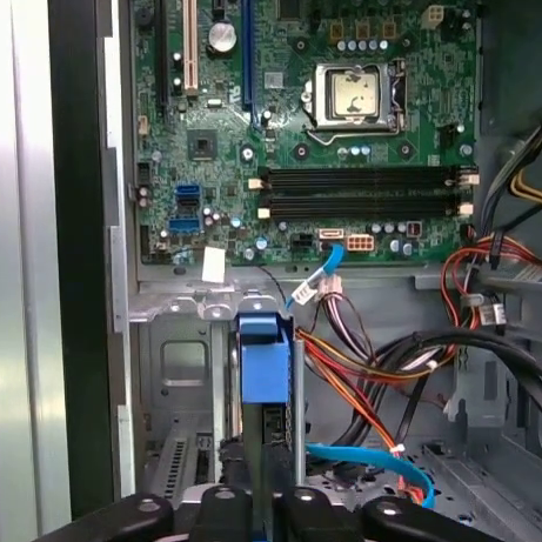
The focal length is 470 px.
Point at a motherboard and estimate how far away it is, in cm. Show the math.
Pixel: (305, 126)
Edge pixels: (135, 132), (474, 132)
Apparent size = 474 - 135 = 339 px
Actual size ≈ 25.0 cm
Depth = focal length × actual size / apparent size = 470 × 25.0 / 339 = 34.7 cm
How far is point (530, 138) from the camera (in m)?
0.329
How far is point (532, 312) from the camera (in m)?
0.283
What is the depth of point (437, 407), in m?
0.369
